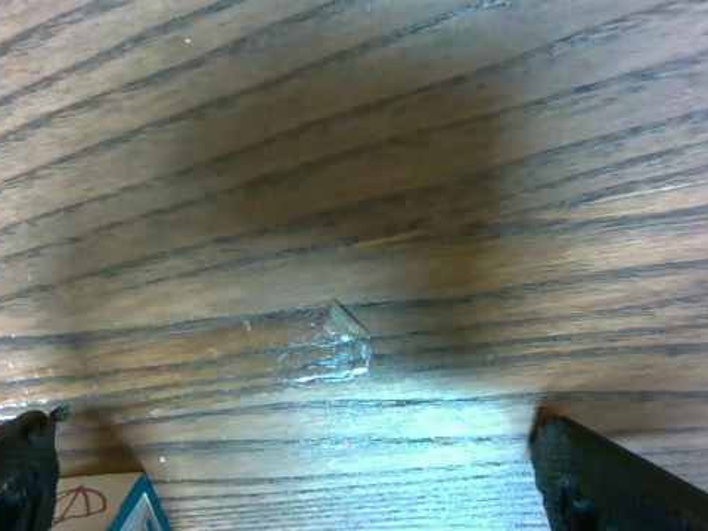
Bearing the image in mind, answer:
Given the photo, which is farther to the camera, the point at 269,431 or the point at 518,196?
the point at 269,431

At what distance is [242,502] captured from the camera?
114 millimetres

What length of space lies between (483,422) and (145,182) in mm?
83

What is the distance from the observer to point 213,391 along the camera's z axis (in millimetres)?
103

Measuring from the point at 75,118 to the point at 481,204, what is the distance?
3.00 inches

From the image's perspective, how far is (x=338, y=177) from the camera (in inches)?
3.39

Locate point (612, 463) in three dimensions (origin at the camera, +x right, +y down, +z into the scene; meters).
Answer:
(0.039, 0.030, 0.077)

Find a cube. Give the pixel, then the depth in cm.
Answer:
[98, 506], 10.4 cm

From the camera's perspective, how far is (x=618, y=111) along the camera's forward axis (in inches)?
3.15

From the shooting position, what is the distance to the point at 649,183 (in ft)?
0.274

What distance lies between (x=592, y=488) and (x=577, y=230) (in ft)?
0.140

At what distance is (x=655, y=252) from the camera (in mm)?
87

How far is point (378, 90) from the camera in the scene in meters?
0.081

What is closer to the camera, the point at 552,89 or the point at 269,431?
the point at 552,89

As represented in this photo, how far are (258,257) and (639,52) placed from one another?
0.071 meters

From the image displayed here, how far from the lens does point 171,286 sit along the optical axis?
95 mm

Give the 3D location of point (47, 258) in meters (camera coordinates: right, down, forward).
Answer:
(-0.065, -0.001, 0.095)
